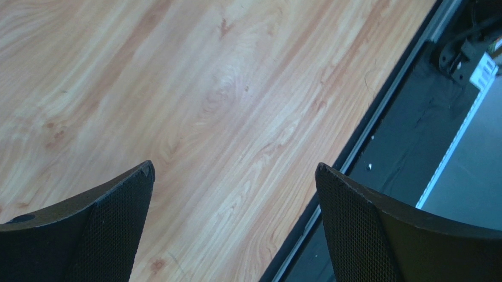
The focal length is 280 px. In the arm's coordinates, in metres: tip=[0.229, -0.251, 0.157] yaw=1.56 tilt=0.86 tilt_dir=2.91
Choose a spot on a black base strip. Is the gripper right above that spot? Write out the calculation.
Black base strip: pixel (419, 123)
Where the gripper would land: (199, 143)
Gap right in the image ≈ 0.300 m
Gap up in the image ≈ 0.026 m
Image right, in the arm's axes = (cos(yaw), sin(yaw)) = (cos(1.56), sin(1.56)) = (0.011, 1.000)
Image up, in the arm's axes = (-sin(yaw), cos(yaw)) = (-1.000, 0.011)
Move = gap right · image right + gap up · image up = 0.300 · (0.011, 1.000) + 0.026 · (-1.000, 0.011) = (-0.023, 0.300) m
Target = tip + move = (0.229, -0.251) + (-0.023, 0.300) = (0.206, 0.049) m
Length of the move = √((-0.023)² + 0.300²) = 0.301 m
Lined up (within 0.02 m)? 0.301 ≥ 0.02, so no
